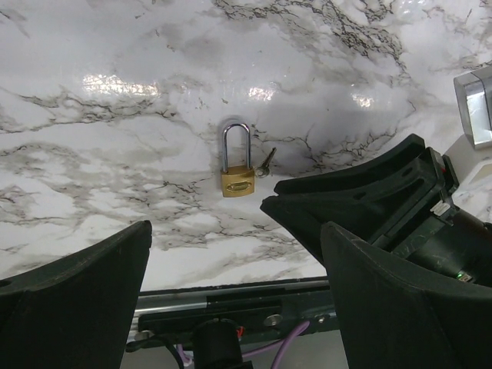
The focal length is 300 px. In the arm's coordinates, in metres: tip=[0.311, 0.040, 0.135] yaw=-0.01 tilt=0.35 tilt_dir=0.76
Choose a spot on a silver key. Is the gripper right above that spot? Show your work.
Silver key: at (262, 171)
Spot straight below the gripper: (202, 126)
Error right in the image ≈ 0.053 m
Error up in the image ≈ -0.052 m
Image right, in the arm's axes = (cos(yaw), sin(yaw)) = (cos(-0.01), sin(-0.01)) = (1.000, -0.010)
Image up, in the arm's axes = (-sin(yaw), cos(yaw)) = (0.010, 1.000)
Move = error right × image right + error up × image up = 0.053 × (1.000, -0.010) + (-0.052) × (0.010, 1.000) = (0.052, -0.053) m
Goal = tip + move = (0.311, 0.040) + (0.052, -0.053) = (0.363, -0.013) m
Distance to move = √(0.052² + (-0.053)²) = 0.074 m
Lined up (within 0.02 m)? 0.074 ≥ 0.02, so no
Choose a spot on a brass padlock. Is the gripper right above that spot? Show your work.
Brass padlock: at (238, 178)
Spot straight below the gripper: (202, 126)
Error right in the image ≈ 0.026 m
Error up in the image ≈ -0.049 m
Image right, in the arm's axes = (cos(yaw), sin(yaw)) = (cos(-0.01), sin(-0.01)) = (1.000, -0.010)
Image up, in the arm's axes = (-sin(yaw), cos(yaw)) = (0.010, 1.000)
Move = error right × image right + error up × image up = 0.026 × (1.000, -0.010) + (-0.049) × (0.010, 1.000) = (0.026, -0.049) m
Goal = tip + move = (0.311, 0.040) + (0.026, -0.049) = (0.337, -0.009) m
Distance to move = √(0.026² + (-0.049)²) = 0.055 m
Lined up (within 0.02 m)? 0.055 ≥ 0.02, so no
